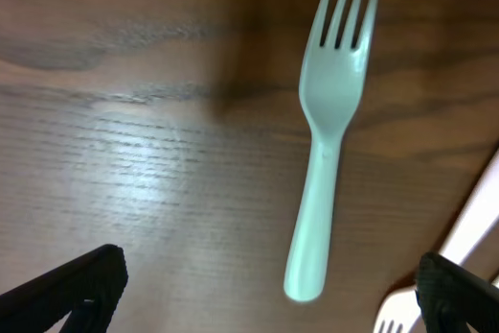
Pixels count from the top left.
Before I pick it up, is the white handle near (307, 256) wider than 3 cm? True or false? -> false
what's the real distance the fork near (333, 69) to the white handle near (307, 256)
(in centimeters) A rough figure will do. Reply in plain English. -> The distance from the fork near (333, 69) to the white handle near (307, 256) is 10 cm.
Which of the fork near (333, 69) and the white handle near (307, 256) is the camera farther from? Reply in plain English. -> Of the fork near (333, 69) and the white handle near (307, 256), the camera is farther from the white handle.
